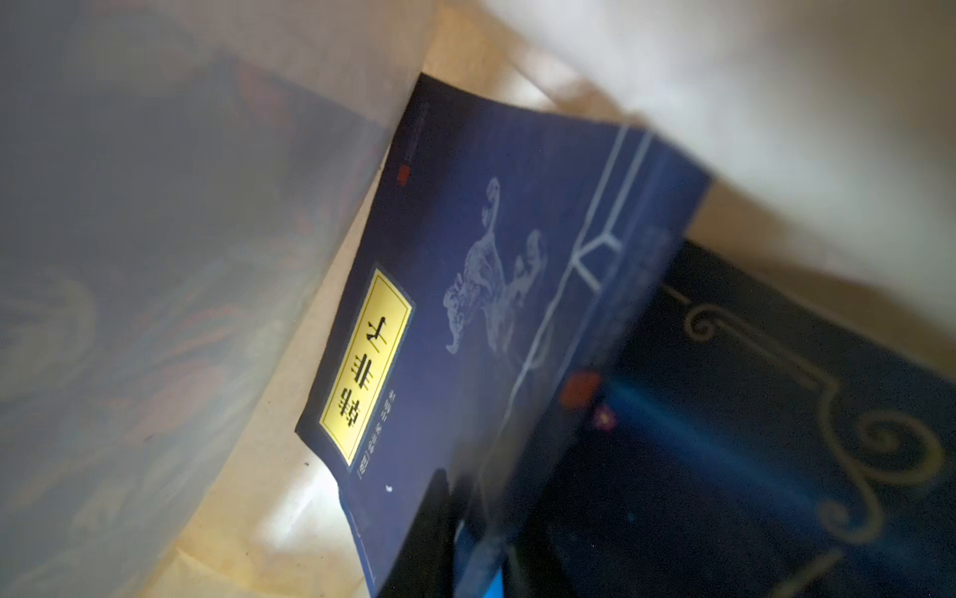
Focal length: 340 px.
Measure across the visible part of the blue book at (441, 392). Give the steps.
Physical size ≈ 15.0 cm
Opposite edges: (362, 562), (570, 118)
Size in the image = √((570 − 362)² + (562 − 118)²) = 490 px
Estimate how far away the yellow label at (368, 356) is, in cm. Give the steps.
Physical size ≈ 6.9 cm
Opposite edges: (336, 445), (395, 286)
Size in the image = √((395 − 336)² + (445 − 286)²) = 170 px
Distance = focal length × physical size ÷ size in the image = 340 × 6.9 ÷ 170 = 13.8 cm
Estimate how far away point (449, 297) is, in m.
0.102
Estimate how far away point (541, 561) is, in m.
0.063
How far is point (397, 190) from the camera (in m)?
0.123
